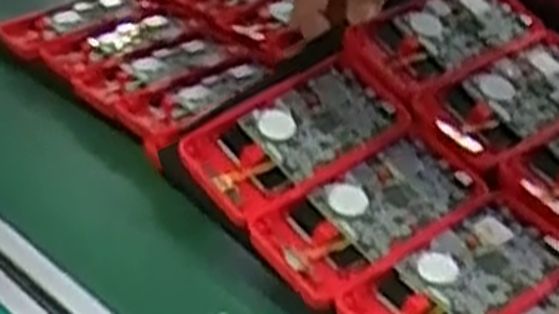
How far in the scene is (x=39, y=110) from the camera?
0.984 m

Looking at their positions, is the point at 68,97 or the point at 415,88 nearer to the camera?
the point at 415,88

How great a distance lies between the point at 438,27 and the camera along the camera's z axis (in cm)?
73.2

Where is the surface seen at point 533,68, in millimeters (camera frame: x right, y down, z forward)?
(160, -56, 718)

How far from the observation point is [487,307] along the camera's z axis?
57.6cm

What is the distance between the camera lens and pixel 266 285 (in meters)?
0.648

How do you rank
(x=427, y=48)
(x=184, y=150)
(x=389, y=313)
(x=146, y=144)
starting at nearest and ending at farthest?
(x=389, y=313)
(x=184, y=150)
(x=427, y=48)
(x=146, y=144)

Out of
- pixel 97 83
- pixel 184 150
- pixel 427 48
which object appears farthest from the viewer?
pixel 97 83

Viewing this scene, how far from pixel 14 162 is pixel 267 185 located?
485mm

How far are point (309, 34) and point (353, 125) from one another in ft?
0.359

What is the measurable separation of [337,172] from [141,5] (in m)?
0.463

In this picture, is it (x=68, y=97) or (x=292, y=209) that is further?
(x=68, y=97)

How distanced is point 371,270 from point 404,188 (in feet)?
0.230

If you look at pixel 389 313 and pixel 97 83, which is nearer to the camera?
pixel 389 313

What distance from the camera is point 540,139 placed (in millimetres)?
672

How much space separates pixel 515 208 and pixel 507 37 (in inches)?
5.71

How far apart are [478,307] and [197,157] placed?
17.4 centimetres

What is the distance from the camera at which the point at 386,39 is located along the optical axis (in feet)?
2.377

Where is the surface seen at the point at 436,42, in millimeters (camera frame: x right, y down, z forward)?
(100, -73, 724)

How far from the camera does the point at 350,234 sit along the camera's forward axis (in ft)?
2.000

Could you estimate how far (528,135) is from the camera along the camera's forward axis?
67.5 cm

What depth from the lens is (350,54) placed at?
72.5 cm

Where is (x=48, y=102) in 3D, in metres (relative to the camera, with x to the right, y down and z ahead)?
(-0.194, -0.045, 0.963)
